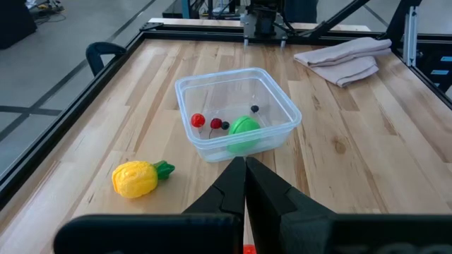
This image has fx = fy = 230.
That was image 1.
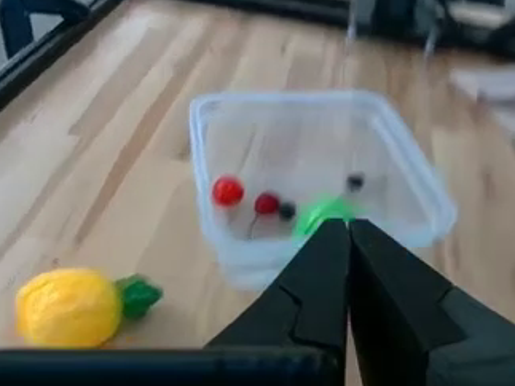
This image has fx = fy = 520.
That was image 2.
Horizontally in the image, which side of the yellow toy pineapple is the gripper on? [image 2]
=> Right
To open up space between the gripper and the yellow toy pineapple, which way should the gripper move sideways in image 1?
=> Right
